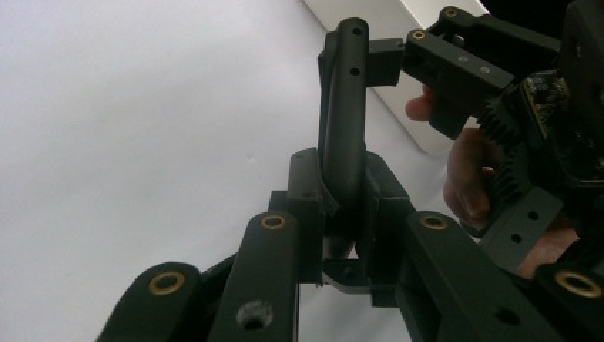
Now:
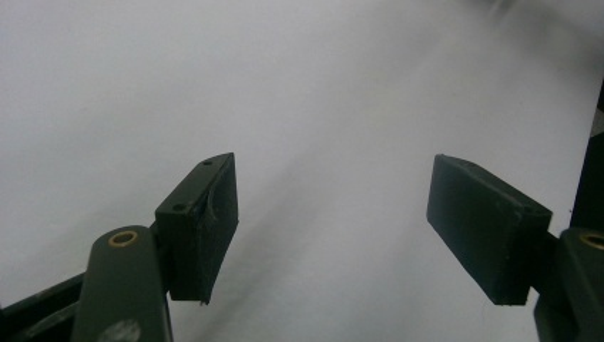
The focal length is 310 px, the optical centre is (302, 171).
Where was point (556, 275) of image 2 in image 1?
on the gripper
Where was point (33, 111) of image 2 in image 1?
[29, 274]
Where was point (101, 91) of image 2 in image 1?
[84, 256]
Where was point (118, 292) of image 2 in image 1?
on the gripper
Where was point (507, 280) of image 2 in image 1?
on the gripper
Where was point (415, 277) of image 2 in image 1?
out of view
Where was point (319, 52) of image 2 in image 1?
hidden
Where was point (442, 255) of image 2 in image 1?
out of view
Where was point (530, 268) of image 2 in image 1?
on the gripper
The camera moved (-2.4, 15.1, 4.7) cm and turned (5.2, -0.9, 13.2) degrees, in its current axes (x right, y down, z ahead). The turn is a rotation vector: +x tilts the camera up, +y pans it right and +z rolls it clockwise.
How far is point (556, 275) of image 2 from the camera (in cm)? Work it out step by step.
Same point in image 1: it moves with the camera, so can't triangulate
Depth ≈ 6.5 cm
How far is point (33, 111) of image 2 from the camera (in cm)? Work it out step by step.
Same point in image 1: (29, 274)
Lens distortion: small
Without the rotation = (29, 274) rotated by (-5.2, 0.9, -13.2) degrees = (60, 366)
Disparity in y = 366 - 111 = 255 px
Pixels from centre = 366 - 171 = 195 px
Depth = (focal length · move down - pixels from centre · move ahead) / disparity = (310 · 15.1 - 195 · 4.7) / 255 = (4681 - 916.5) / 255 = 3764.5 / 255 = 14.8 cm
